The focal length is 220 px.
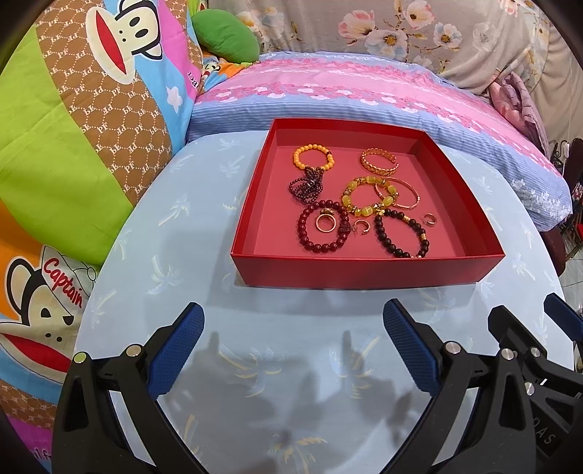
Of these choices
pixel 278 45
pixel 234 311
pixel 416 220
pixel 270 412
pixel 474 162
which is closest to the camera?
pixel 270 412

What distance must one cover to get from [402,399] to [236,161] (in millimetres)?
345

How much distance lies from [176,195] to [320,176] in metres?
0.192

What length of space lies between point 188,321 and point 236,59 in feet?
2.945

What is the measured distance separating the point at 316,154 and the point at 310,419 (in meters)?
0.314

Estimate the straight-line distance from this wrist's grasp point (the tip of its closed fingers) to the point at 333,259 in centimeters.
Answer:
3.7

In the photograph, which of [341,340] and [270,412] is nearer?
[270,412]

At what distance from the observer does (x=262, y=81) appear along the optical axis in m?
0.484

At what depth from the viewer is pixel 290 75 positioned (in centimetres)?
52.3

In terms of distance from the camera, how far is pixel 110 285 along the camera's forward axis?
187mm

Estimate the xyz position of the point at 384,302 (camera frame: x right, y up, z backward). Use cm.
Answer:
(7.9, -5.5, -17.4)

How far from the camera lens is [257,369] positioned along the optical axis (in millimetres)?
146

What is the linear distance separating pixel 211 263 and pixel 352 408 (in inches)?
6.91

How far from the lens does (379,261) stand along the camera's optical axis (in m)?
0.143

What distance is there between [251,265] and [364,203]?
0.502 feet

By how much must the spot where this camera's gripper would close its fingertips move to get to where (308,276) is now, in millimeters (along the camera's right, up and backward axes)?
(13, 5, -35)

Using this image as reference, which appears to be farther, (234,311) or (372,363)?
(234,311)

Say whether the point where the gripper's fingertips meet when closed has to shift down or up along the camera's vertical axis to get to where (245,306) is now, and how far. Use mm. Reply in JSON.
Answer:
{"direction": "down", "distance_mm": 23}

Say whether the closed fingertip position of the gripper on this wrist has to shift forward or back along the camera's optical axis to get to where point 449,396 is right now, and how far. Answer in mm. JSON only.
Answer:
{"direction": "back", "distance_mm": 93}

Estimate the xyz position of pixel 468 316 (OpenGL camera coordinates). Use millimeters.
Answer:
(168, -75, -154)

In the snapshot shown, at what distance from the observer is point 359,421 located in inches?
4.57

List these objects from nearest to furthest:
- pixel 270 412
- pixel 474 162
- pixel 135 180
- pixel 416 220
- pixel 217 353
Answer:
pixel 270 412, pixel 217 353, pixel 416 220, pixel 135 180, pixel 474 162

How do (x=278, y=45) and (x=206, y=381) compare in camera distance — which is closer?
(x=206, y=381)

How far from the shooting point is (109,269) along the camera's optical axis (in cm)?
19.9

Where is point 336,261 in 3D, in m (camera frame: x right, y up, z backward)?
(0.029, -0.016, -0.146)

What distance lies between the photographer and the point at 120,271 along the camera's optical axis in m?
0.198

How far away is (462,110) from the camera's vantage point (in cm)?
45.7
